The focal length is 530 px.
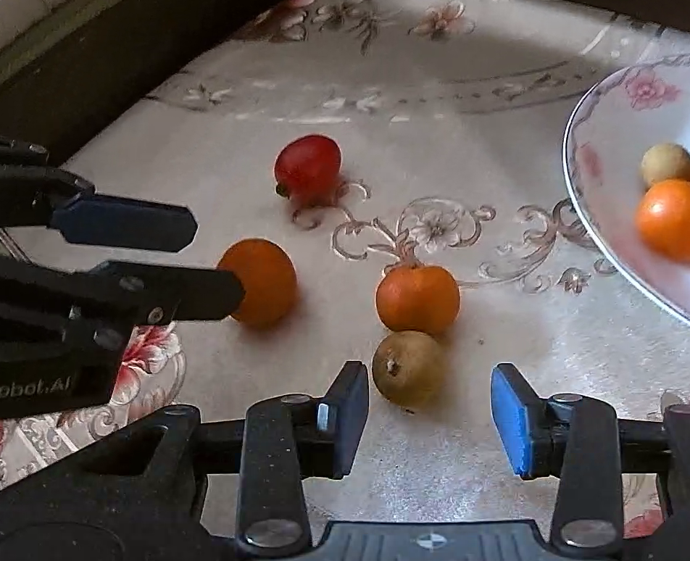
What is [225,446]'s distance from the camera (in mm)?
90

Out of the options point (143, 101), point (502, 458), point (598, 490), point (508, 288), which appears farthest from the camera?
point (143, 101)

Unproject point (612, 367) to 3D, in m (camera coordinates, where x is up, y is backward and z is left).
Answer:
(-0.034, -0.182, -0.099)

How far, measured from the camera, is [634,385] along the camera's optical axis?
17.5 cm

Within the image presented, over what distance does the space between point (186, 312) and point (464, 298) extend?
0.112m

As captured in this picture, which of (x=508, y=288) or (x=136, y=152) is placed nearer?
(x=508, y=288)

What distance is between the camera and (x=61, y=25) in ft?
1.067

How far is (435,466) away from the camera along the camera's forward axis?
180mm

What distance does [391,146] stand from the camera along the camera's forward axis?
10.99 inches

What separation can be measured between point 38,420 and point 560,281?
0.250 metres

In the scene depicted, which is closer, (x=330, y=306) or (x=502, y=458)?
(x=502, y=458)

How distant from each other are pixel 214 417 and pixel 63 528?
0.157 meters

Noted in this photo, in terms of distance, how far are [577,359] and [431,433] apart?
0.062 metres

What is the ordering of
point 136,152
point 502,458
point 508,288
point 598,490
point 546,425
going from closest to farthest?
point 598,490 → point 546,425 → point 502,458 → point 508,288 → point 136,152

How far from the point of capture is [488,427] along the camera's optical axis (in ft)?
0.600

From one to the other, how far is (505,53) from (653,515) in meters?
0.277

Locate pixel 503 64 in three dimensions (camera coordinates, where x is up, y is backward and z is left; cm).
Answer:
(13.3, -30.1, -9.5)

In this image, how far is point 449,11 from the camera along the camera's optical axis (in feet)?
1.109

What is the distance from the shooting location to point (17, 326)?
0.104m

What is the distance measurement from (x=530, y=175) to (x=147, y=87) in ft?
0.983

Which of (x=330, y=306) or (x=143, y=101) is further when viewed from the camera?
(x=143, y=101)

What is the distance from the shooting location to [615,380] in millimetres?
179

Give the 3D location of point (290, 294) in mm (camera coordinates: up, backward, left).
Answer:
(-6, -222, 23)
